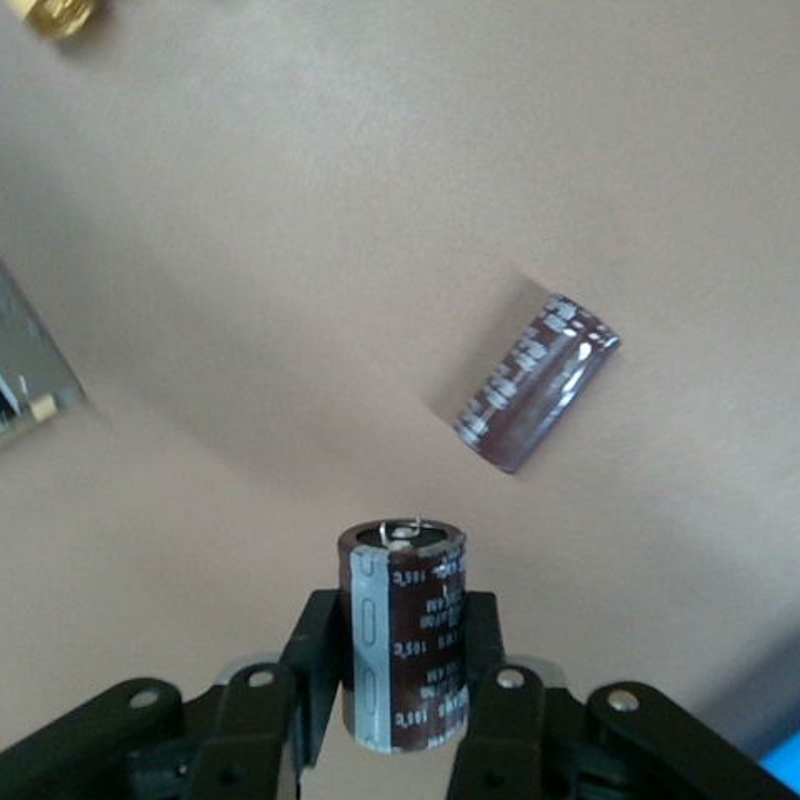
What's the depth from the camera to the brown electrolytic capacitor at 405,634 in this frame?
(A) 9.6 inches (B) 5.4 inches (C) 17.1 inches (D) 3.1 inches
B
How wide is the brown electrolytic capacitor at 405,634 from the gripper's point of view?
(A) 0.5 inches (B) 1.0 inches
B
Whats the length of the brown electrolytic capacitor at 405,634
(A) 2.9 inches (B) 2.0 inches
B
